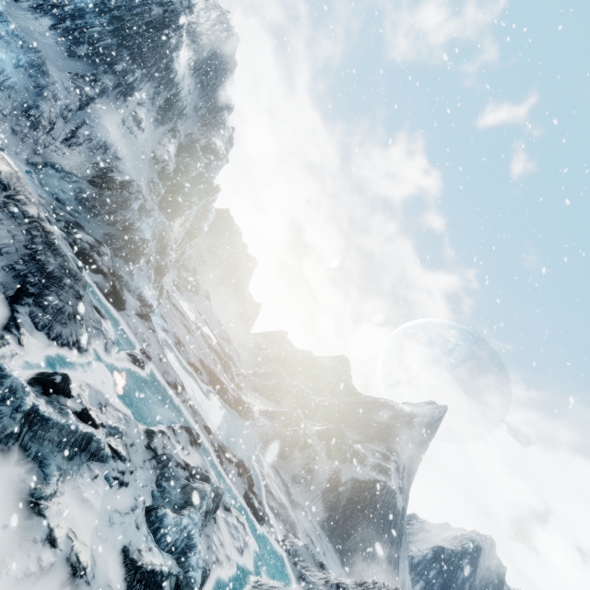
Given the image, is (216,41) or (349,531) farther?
(216,41)

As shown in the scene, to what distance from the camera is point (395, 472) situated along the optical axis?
48.4 metres

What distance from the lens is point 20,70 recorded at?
685 inches

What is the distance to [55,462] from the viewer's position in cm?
681

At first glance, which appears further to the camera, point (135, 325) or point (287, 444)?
point (287, 444)

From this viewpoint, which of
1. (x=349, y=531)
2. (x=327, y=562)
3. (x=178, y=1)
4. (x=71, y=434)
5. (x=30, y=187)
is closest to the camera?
(x=71, y=434)

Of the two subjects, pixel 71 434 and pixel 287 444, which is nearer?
pixel 71 434

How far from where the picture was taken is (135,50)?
27.7 metres

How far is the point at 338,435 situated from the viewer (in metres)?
45.6

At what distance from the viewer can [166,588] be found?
291 inches

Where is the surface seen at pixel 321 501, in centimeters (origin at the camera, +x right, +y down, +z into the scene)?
(325, 2556, 3644)

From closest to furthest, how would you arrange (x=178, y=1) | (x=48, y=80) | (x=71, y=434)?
(x=71, y=434), (x=48, y=80), (x=178, y=1)

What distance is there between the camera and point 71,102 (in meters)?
21.4

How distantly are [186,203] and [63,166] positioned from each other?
18.3 m

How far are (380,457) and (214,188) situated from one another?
5069 centimetres

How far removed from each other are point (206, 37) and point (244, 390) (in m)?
51.1

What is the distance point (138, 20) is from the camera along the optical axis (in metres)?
27.1

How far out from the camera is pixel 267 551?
1661cm

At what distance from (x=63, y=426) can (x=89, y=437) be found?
37.7 inches

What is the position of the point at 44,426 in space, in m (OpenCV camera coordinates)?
(-5.84, 3.06, 6.88)

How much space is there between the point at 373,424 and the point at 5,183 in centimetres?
6426

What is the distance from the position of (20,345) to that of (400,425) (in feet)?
215

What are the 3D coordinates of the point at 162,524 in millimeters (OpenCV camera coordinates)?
(-3857, 6680, 8602)
